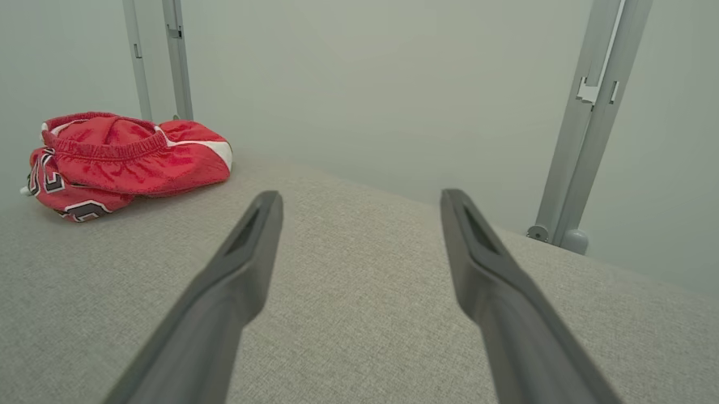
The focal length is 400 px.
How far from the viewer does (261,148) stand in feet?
3.403

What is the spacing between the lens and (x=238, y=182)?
512 millimetres

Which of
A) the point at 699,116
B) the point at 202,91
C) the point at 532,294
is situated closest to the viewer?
the point at 532,294

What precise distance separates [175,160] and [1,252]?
18.4cm

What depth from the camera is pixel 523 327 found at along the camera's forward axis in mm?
72

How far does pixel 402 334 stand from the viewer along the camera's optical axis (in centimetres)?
30.0

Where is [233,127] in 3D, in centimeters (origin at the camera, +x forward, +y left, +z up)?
(107.2, 34.4, 20.3)

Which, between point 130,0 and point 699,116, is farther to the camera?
point 130,0

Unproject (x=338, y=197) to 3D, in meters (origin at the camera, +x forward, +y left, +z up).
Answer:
(0.499, 0.025, 0.006)

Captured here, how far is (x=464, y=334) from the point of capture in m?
0.304

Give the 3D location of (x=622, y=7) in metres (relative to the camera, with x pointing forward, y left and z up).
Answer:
(0.556, -0.377, 0.278)

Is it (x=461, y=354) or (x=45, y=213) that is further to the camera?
(x=45, y=213)

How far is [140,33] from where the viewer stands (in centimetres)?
97.5

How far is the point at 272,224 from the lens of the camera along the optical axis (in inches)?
3.92

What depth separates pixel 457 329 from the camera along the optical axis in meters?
0.306

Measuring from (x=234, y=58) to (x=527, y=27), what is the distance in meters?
0.690

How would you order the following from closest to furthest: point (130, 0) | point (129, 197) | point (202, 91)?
point (129, 197) → point (130, 0) → point (202, 91)

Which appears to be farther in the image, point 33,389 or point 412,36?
point 412,36

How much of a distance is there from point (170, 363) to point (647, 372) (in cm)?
33.0

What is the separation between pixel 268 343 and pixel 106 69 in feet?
3.109

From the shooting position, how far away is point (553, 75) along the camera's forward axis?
628 millimetres

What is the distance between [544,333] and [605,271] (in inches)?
15.91

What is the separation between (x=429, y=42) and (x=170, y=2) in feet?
2.433
